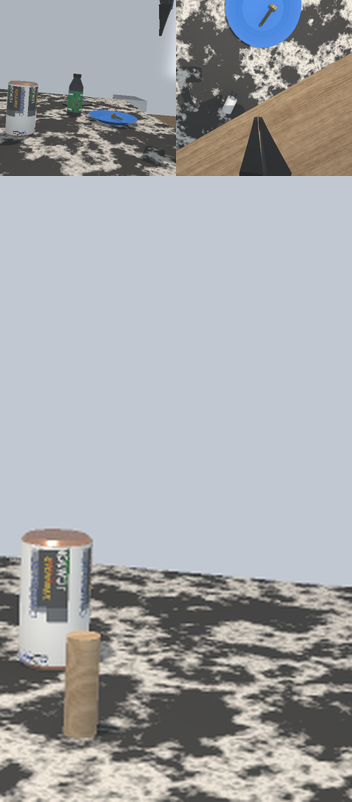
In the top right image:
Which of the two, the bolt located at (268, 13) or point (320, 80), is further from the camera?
It would be point (320, 80).

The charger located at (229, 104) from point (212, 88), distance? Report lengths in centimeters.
Best guess: 6.4 centimeters.

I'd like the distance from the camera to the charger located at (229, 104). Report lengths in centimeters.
44.0 centimeters or so.

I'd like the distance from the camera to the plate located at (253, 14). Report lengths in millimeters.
The plate located at (253, 14) sits about 400 millimeters away.

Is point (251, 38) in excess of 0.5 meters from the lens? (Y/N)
N

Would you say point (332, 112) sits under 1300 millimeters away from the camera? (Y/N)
N

